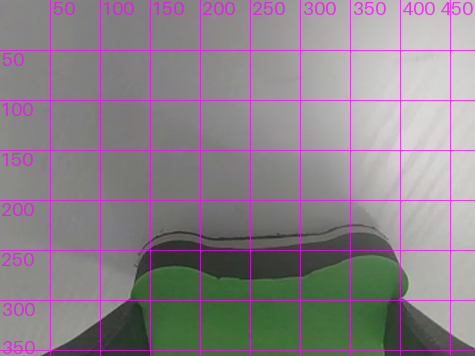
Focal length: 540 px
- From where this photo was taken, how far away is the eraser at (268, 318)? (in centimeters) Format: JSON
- {"answer_cm": 14.2}
